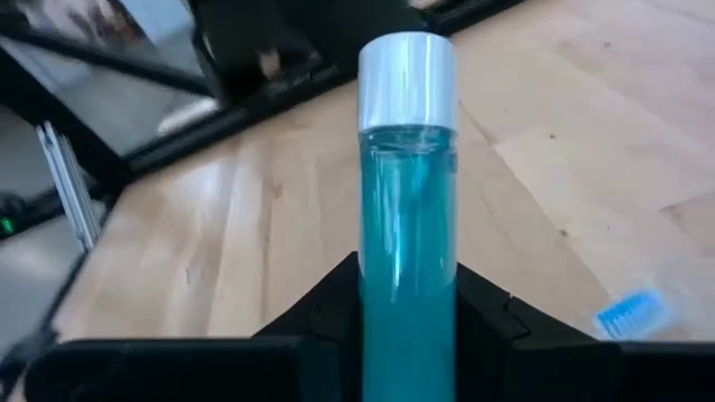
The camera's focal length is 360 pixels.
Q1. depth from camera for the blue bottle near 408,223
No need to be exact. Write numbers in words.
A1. seventy-one millimetres

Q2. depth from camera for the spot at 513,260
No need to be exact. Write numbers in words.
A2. one hundred ninety-eight millimetres

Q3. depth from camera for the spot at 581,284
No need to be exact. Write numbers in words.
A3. one hundred seventy-six millimetres

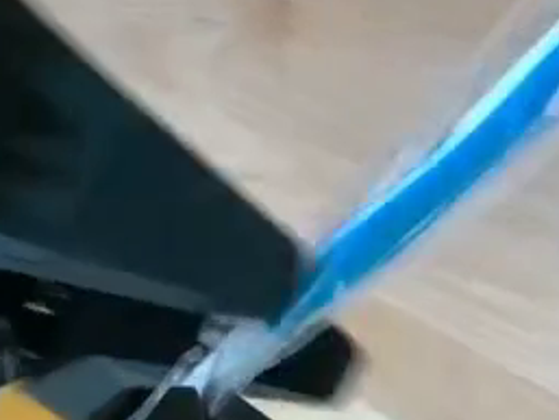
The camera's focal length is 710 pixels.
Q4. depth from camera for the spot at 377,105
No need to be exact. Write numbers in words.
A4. two hundred twenty-three millimetres

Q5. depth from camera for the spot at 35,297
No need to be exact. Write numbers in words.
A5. one hundred fifty-eight millimetres

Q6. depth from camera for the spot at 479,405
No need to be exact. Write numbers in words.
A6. two hundred thirty millimetres

